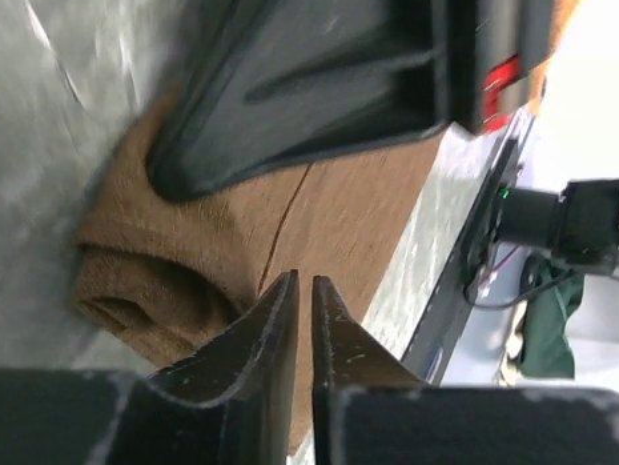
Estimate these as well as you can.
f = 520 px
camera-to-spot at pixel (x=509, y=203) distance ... 527 mm
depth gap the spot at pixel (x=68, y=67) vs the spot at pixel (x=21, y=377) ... 89 mm
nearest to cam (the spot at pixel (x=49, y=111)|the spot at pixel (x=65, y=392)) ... The spot at pixel (x=65, y=392)
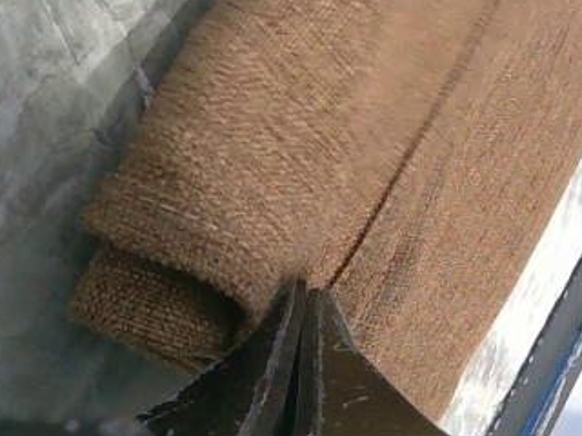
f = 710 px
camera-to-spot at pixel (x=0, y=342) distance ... 105 mm
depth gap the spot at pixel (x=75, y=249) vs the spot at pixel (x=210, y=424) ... 31 mm
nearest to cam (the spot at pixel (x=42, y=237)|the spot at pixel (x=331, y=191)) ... The spot at pixel (x=42, y=237)
